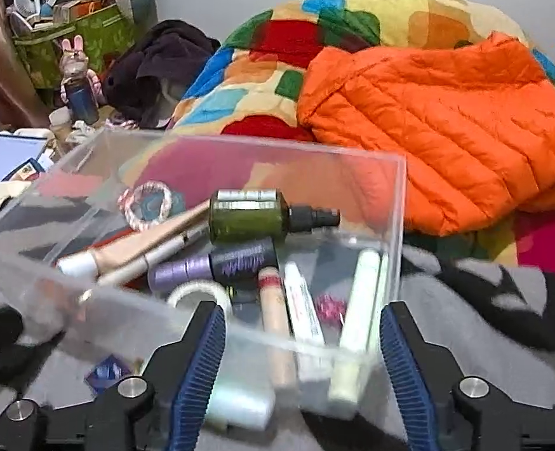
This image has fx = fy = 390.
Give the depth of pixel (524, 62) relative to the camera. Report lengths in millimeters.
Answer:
~511 millimeters
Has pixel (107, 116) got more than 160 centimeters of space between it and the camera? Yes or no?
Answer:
no
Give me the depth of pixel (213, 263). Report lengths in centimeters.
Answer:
~25.4 centimeters
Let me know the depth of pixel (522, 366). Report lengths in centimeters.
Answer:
~19.5 centimeters
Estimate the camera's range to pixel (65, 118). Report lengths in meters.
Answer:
~1.004 meters
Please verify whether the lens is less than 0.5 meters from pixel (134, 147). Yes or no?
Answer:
yes
